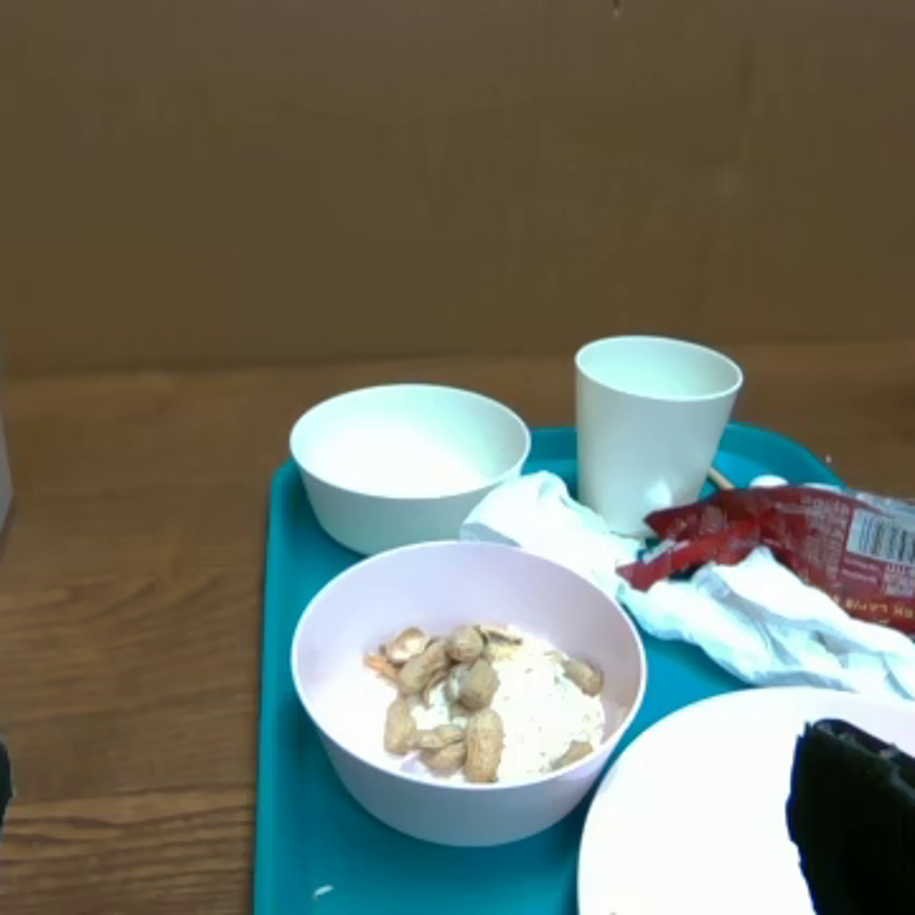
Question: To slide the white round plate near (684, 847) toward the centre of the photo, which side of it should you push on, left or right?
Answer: right

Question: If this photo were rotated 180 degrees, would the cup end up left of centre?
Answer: yes

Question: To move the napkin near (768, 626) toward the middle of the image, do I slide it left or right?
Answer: left

